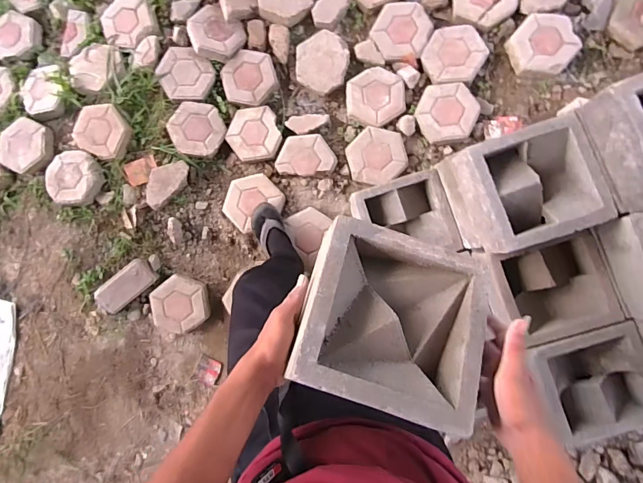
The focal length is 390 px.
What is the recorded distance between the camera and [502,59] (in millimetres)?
1395

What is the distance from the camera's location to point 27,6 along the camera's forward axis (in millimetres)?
1413

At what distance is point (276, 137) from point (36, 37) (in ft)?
3.495

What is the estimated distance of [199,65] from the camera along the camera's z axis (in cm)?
138.1

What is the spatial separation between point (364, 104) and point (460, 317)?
107.0 centimetres

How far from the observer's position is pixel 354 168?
1393mm

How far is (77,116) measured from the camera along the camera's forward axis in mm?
1364

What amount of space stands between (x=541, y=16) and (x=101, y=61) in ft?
5.105

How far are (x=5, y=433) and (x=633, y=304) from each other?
188.0 cm

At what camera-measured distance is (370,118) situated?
138.9cm

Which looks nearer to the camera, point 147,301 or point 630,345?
point 630,345

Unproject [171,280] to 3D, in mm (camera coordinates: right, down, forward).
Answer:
(-544, 138, 1363)

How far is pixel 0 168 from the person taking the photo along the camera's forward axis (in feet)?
4.441

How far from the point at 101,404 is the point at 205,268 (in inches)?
24.46

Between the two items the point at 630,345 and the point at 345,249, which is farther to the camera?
the point at 630,345

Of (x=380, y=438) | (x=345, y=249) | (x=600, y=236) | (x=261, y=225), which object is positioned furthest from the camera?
(x=261, y=225)

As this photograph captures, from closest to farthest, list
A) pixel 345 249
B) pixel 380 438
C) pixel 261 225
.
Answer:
pixel 345 249 → pixel 380 438 → pixel 261 225

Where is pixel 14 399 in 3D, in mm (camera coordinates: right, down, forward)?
(-1112, 570, 1338)

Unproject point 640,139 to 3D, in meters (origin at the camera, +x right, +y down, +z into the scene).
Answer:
(0.472, -0.155, 0.619)

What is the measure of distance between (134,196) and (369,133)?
88.7 cm

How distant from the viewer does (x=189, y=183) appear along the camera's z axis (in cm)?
138.5

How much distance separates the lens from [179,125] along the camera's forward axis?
53.36 inches
